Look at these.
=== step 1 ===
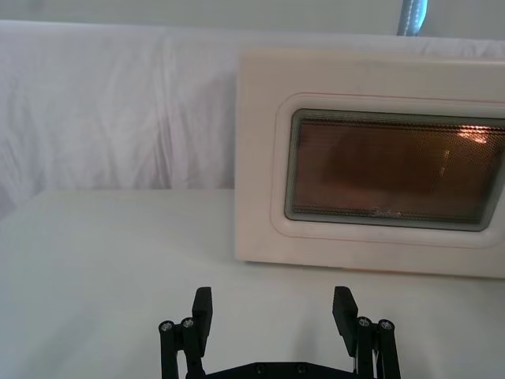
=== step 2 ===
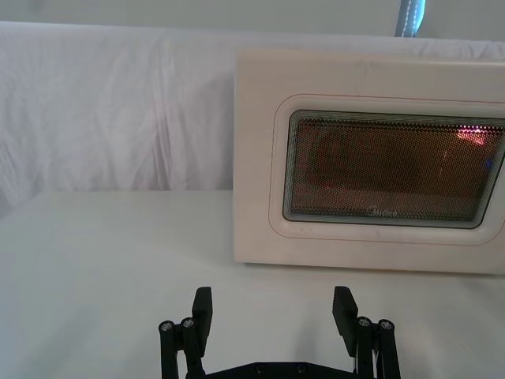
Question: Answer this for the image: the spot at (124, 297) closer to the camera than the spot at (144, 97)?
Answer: Yes.

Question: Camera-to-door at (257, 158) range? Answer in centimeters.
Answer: 32.9

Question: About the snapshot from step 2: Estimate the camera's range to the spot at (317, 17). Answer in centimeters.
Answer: 82.3

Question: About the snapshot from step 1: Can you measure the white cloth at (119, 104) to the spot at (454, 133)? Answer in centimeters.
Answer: 56.7

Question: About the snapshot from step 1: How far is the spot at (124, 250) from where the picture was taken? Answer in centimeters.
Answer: 42.7

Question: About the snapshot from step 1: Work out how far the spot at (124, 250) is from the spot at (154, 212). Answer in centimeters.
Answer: 11.2

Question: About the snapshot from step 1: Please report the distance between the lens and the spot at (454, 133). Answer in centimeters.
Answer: 32.2

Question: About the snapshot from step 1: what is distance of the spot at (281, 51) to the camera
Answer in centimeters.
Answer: 29.5

